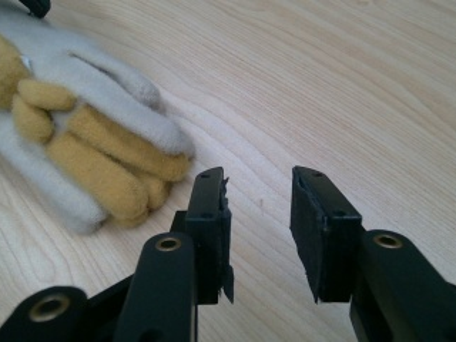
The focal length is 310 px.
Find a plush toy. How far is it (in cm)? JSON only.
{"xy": [111, 144], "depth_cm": 16.5}
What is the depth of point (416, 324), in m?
0.05
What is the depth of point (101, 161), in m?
0.17
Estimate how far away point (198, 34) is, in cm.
24.5
